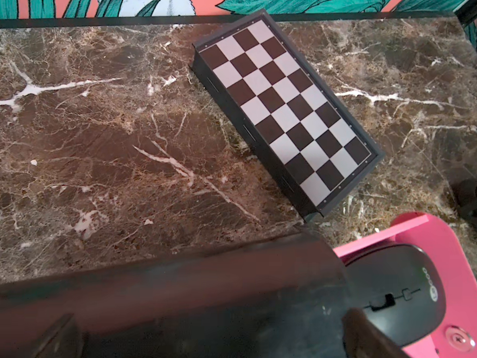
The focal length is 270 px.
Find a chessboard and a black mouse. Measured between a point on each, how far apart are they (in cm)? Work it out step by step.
Chessboard: at (250, 67), depth ≈ 34.0 cm
Black mouse: at (393, 279), depth ≈ 17.4 cm
Gap in the image plane ≈ 20.0 cm
Depth gap = 34.0 − 17.4 = 16.6 cm
Total distance = √(gap in the image plane² + depth gap²) = √(20.0² + 16.6²) = 26.0 cm
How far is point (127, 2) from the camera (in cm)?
38.0
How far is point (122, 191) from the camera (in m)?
0.299
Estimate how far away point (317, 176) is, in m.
0.312
